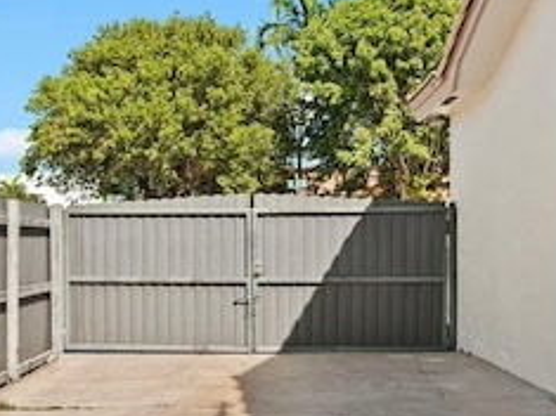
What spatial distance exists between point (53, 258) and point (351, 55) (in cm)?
1513

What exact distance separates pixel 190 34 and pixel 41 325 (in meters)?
17.4

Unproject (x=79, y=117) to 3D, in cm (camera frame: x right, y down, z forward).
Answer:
(-553, -252, 2397)

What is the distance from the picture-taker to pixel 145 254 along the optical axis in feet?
36.9

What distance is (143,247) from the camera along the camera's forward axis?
11.2 meters

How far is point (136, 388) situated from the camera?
825 cm

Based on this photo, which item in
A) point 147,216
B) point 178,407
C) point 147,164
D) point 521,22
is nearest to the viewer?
point 178,407

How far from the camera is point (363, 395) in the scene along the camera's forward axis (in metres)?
7.81

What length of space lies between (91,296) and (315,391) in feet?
13.7

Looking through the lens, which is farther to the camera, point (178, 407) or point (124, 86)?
point (124, 86)

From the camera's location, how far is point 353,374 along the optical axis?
30.0ft

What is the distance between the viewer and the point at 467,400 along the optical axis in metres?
7.55

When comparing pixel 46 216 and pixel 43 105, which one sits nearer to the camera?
pixel 46 216

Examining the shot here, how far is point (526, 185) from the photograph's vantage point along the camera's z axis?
337 inches

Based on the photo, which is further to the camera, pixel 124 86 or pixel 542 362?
pixel 124 86

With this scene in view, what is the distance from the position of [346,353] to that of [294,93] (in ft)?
51.8

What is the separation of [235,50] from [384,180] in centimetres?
607

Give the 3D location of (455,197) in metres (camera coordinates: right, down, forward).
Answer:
(2.27, -0.12, 11.59)

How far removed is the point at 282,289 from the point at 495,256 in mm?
2868

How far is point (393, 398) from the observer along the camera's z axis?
7.69 metres

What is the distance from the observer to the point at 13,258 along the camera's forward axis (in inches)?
334

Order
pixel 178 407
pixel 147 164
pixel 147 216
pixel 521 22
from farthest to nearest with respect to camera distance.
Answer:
pixel 147 164, pixel 147 216, pixel 521 22, pixel 178 407

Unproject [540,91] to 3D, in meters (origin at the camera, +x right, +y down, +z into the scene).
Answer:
(2.34, -1.04, 8.18)
